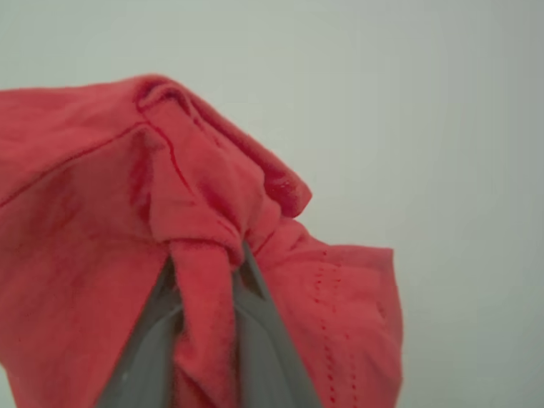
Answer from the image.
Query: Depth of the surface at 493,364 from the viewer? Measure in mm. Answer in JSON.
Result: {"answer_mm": 462}
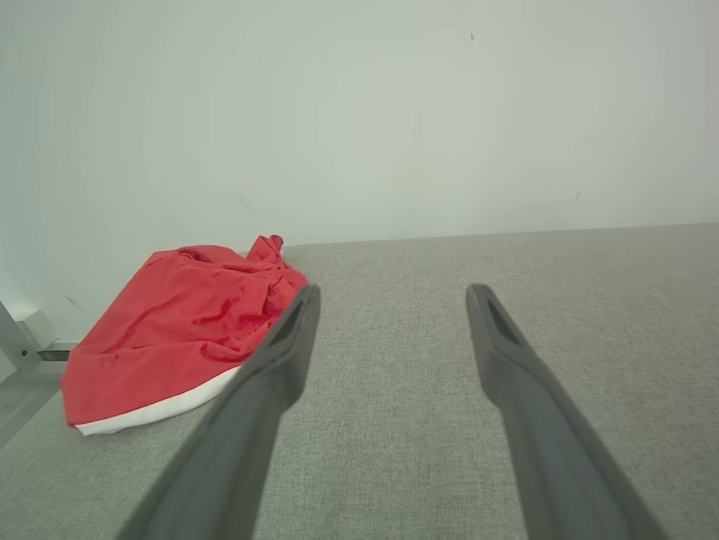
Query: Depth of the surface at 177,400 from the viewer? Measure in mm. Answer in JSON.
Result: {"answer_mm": 261}
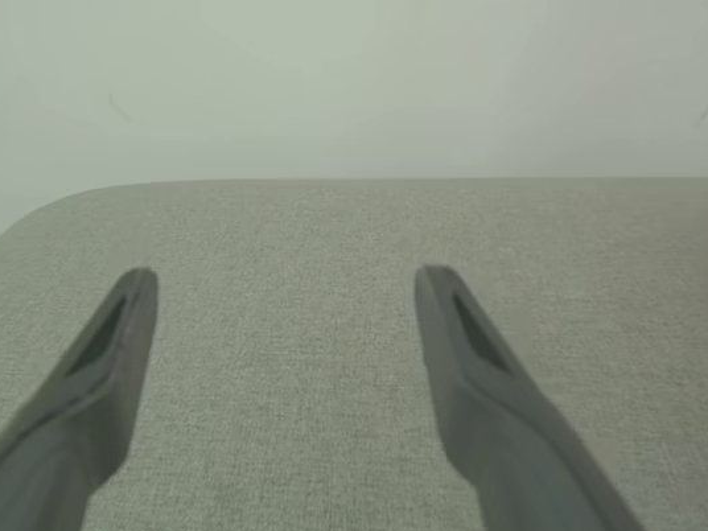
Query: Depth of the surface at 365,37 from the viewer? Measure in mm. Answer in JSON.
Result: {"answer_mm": 613}
